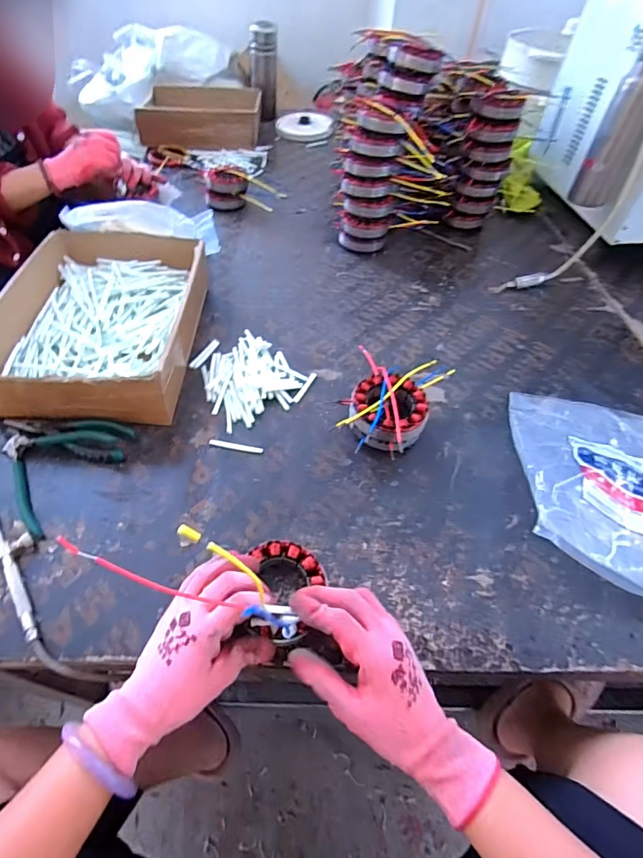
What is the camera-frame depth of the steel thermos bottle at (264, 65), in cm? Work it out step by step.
Edges: (263, 20), (262, 122)
Physical span parallel to the image plane ≈ 29.0 cm
Span in pixels = √((263 − 262)² + (122 − 20)²) = 102 px
Focal length ≈ 430 px
Depth = focal length × physical span ÷ span in pixels = 430 × 29.0 ÷ 102 = 122.3 cm
